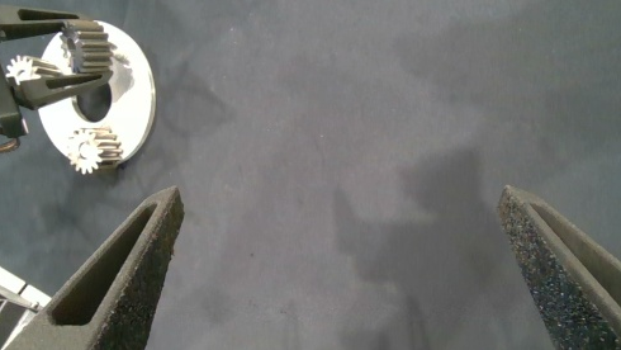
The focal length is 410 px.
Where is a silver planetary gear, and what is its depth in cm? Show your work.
Position in the image: (86, 46)
Endpoints: (87, 20), (87, 72)
Size in pixels = 72 − 20 = 52 px
Actual size ≈ 4.3 cm
Depth = focal length × actual size ÷ size in pixels = 410 × 4.3 ÷ 52 = 33.9 cm
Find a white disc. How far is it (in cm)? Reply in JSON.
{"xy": [132, 114], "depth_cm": 38.5}
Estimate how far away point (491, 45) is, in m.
0.296
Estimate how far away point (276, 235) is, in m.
0.369
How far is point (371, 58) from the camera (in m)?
0.322
